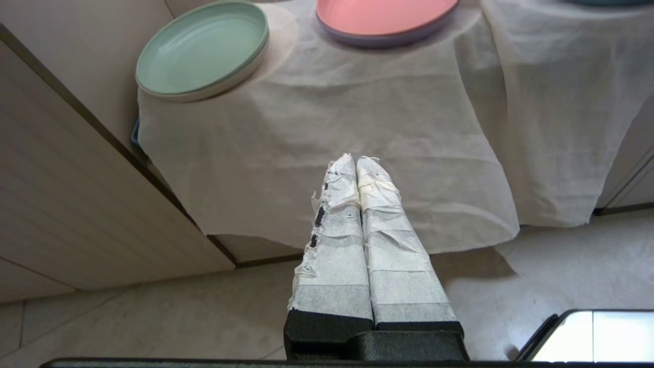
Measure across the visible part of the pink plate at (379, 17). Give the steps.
Real size ≈ 16.6 cm
Opposite edges: (319, 17), (442, 17)
Size in the image = 442 − 319 = 123 px
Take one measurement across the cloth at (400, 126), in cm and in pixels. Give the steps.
Real size ≈ 69.1 cm
Opposite edges: (140, 126), (627, 126)
Size in the image = 627 − 140 = 487 px
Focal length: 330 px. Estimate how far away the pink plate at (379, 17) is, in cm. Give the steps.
Distance = focal length × real size ÷ size in the image = 330 × 16.6 ÷ 123 = 44.5 cm
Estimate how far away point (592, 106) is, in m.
0.448
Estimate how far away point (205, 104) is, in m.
0.425
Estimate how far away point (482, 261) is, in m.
0.727
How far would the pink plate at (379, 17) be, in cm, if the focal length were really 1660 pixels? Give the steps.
Distance = focal length × real size ÷ size in the image = 1660 × 16.6 ÷ 123 = 224.0 cm
